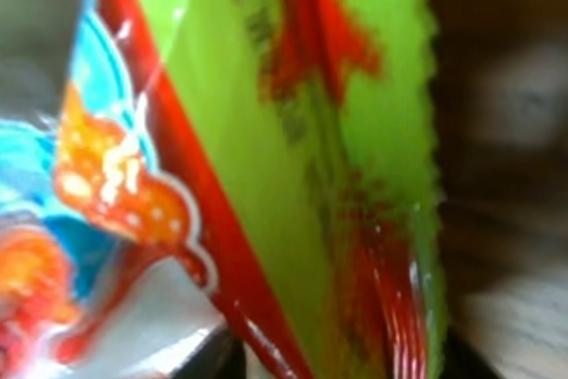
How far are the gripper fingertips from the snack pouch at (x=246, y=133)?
45 millimetres

